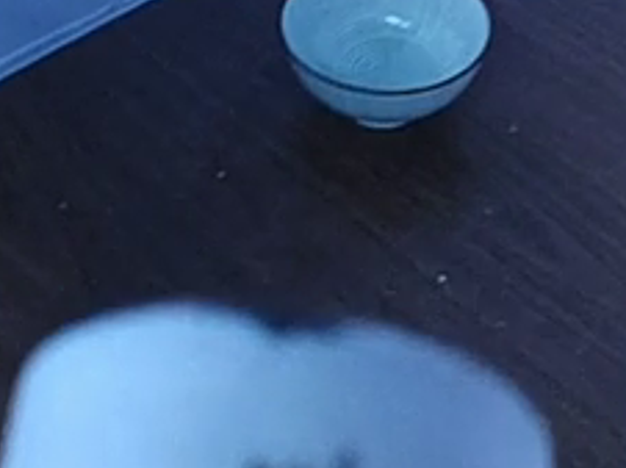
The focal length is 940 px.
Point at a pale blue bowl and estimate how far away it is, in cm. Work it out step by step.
Position in the image: (386, 31)
Edges: (286, 42), (486, 42)
Span in the image = 486 - 286 = 200 px
Physical span ~ 10.6 cm
Depth = focal length * physical span / span in the image = 940 * 10.6 / 200 = 49.8 cm
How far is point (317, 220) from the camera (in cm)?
47.5
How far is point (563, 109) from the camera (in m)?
0.520
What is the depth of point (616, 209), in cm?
46.7
